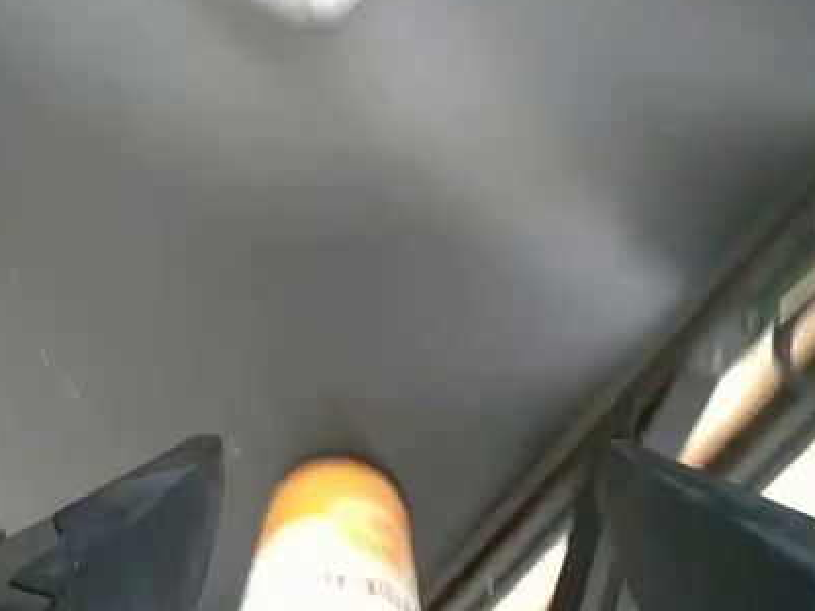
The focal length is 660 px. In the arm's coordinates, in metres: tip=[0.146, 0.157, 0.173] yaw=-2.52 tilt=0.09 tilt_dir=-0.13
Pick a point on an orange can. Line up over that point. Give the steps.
Orange can: pixel (331, 567)
Where the gripper would land: (406, 261)
Gap right in the picture ≈ -0.025 m
Gap up in the picture ≈ -0.089 m
Picture right, in the arm's axes = (cos(yaw), sin(yaw)) = (cos(-2.52), sin(-2.52)) = (-0.813, -0.582)
Picture up, in the arm's axes = (-sin(yaw), cos(yaw)) = (0.582, -0.813)
Move = gap right * picture right + gap up * picture up = -0.025 * (-0.813, -0.582) + (-0.089) * (0.582, -0.813) = (-0.031, 0.087) m
Goal = tip + move = (0.146, 0.157) + (-0.031, 0.087) = (0.115, 0.244) m
Distance to move = sqrt((-0.031)^2 + 0.087^2) = 0.092 m
Lined up before moving (within 0.02 m)? 0.092 >= 0.02, so no
